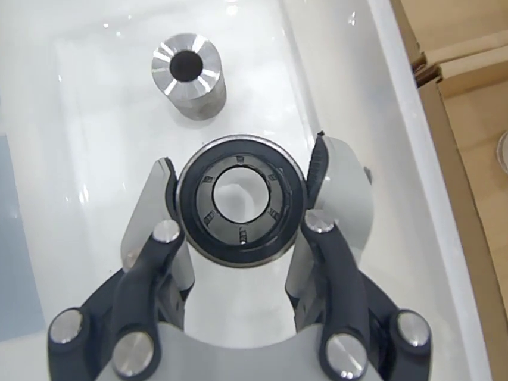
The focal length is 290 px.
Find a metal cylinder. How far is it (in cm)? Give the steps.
Position in the image: (188, 78)
Opposite edges: (155, 83), (221, 71)
Size in the image = sqrt((221 - 155)**2 + (83 - 71)**2) = 67 px
Physical size ~ 3.6 cm
Distance from the camera = focal length * physical size / size in the image = 290 * 3.6 / 67 = 15.6 cm
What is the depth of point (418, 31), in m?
0.205
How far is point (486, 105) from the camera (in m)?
0.201
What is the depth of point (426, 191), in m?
0.107
